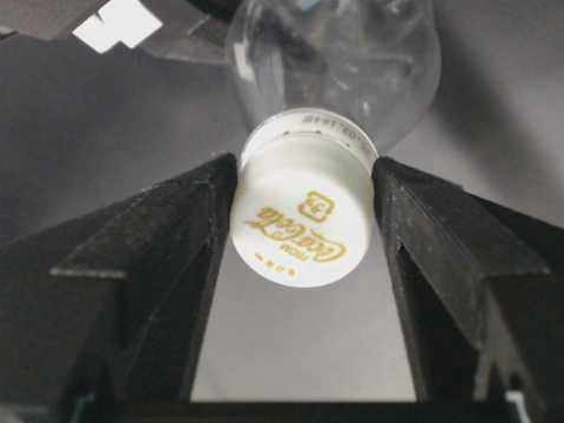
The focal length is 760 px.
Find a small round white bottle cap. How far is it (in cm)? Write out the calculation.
Location: (303, 216)
Opposite edges: (302, 287), (305, 108)
Size in pixels = √((305 − 302)² + (287 − 108)²) = 179 px
Physical size ≈ 3.8 cm
Distance from the camera = focal length × physical size / size in pixels = 760 × 3.8 / 179 = 16.1 cm
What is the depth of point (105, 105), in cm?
38.3
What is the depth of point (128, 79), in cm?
37.3
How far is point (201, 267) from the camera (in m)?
0.134
